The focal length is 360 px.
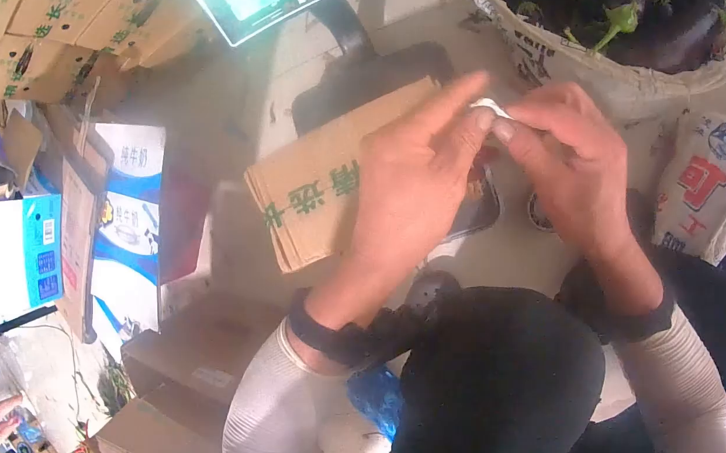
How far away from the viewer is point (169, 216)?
0.857 metres

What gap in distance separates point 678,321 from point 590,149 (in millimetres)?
181

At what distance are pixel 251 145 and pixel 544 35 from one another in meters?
0.627

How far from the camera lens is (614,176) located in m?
0.184

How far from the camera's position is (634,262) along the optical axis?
20.4cm

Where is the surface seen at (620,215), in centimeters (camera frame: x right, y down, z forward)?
(16.9, -0.7, 19.4)

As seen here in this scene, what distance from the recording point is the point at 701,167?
1.302 ft

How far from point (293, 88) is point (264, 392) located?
0.634m

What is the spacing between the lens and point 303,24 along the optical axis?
70.1 cm

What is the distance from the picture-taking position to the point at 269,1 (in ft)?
1.277

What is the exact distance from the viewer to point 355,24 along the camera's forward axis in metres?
0.584

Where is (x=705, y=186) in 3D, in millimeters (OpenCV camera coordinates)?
(552, -67, 384)

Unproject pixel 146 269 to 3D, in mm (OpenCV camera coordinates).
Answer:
(-400, 77, 570)

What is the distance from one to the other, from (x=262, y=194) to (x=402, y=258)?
28.3 centimetres

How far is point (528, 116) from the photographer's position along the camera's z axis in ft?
0.681

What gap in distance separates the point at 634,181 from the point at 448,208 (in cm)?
61.6

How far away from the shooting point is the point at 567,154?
20.1 centimetres
